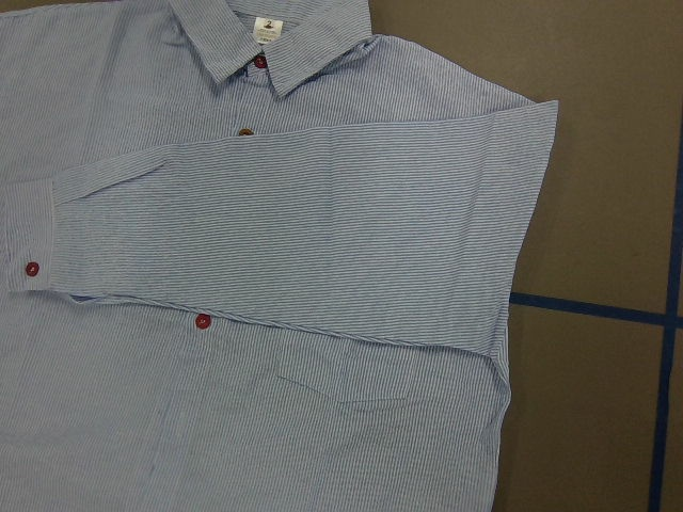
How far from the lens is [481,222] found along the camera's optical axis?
42.0 centimetres

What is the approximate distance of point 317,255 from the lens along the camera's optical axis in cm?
42.7

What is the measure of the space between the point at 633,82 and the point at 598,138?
0.061 metres

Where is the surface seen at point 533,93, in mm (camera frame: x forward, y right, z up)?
(442, 170, 145)

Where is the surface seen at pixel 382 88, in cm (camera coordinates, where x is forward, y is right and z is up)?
(44.8, 3.6, 15.1)

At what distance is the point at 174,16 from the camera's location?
0.461 metres

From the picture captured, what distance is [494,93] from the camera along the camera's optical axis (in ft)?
1.448

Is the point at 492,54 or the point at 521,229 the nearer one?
the point at 521,229

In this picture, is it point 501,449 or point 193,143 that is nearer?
point 501,449

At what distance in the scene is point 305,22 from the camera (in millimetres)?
452

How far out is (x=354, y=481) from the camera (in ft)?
1.315

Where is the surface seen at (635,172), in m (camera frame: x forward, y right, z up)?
(0.429, 0.255, 0.072)

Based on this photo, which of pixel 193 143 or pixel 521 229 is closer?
pixel 521 229

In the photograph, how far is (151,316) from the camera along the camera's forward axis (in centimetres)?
42.5

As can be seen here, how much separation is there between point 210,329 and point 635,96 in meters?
0.426

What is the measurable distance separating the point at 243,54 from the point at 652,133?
371mm

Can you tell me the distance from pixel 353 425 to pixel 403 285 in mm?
123

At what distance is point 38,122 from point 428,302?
390 millimetres

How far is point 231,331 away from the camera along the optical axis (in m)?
0.420

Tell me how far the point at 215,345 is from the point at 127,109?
0.230m

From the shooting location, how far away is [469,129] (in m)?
0.438
